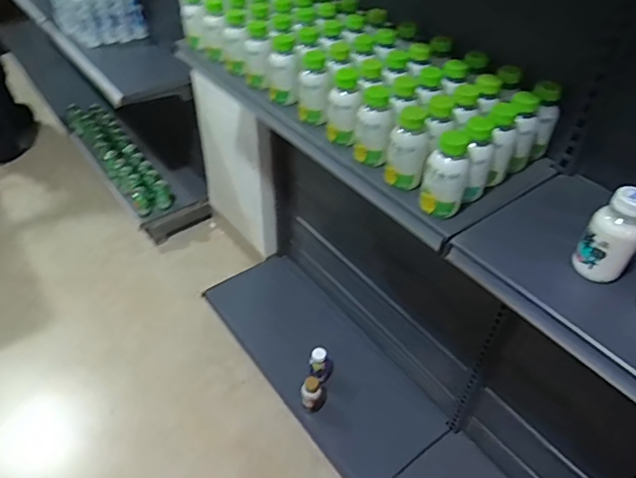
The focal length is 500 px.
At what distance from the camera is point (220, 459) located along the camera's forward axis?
1.564m

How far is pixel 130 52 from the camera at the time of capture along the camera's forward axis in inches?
82.47

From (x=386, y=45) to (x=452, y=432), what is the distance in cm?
111.4

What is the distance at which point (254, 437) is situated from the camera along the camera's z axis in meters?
1.590

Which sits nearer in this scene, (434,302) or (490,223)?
(490,223)

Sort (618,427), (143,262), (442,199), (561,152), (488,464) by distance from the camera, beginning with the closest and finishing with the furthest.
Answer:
(442,199)
(561,152)
(618,427)
(488,464)
(143,262)

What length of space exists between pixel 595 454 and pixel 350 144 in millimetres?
1009

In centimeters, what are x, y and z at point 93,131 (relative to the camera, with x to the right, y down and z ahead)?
(-113.4, -54.2, 252.2)

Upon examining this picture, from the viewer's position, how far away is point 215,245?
216.7 centimetres

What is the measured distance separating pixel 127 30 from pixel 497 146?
1.934 meters

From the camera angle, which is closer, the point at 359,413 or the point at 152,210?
the point at 359,413

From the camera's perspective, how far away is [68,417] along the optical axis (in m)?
1.599

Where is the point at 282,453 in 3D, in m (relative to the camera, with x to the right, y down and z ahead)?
(-0.110, 0.652, 1.533)

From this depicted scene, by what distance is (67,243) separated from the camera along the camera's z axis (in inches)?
78.01

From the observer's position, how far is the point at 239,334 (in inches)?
66.26

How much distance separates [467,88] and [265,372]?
43.44 inches

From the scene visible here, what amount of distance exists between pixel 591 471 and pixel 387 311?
66.2 cm

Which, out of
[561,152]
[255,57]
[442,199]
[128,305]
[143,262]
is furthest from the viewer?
[143,262]

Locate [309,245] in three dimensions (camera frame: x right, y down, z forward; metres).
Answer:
(-0.034, 0.025, 1.869)

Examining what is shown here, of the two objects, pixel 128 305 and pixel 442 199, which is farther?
pixel 128 305

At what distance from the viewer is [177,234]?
2312 mm

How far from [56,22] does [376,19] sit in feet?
5.906

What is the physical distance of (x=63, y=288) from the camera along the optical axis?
1.845 metres
